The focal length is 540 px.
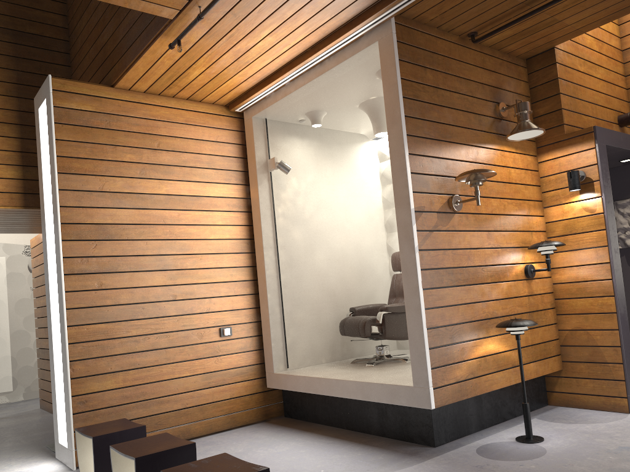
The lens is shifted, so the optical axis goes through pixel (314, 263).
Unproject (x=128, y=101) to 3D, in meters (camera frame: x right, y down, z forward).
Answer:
(-1.61, -1.40, 4.71)

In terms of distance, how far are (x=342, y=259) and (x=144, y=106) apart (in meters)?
2.44

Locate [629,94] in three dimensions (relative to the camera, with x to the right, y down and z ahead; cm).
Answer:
(317, -170, 549)

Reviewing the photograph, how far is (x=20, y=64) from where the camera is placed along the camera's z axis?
17.3 ft

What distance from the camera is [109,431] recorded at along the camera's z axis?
3536 millimetres

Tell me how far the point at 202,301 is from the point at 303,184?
62.4 inches

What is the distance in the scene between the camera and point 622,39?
18.1 ft

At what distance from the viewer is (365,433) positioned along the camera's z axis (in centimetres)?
442

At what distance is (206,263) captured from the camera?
4980 millimetres

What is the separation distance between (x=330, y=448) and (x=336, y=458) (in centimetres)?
27

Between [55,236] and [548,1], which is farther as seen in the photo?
[55,236]

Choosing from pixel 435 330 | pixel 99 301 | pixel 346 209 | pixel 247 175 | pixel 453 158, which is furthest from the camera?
pixel 346 209

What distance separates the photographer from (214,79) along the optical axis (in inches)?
183

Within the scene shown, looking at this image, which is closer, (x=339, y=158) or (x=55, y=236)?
(x=55, y=236)

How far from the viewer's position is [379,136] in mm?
5280

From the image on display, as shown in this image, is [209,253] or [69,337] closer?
[69,337]

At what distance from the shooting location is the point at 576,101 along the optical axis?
478 centimetres

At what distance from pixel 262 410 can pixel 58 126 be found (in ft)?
9.97

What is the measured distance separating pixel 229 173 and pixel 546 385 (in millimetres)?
3488

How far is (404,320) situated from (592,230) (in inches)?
68.2

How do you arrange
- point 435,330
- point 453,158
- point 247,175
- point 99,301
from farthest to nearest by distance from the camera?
point 247,175 → point 99,301 → point 453,158 → point 435,330

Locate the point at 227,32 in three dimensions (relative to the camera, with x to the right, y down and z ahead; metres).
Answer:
(-0.62, -1.65, 3.89)

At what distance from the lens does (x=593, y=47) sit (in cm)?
512
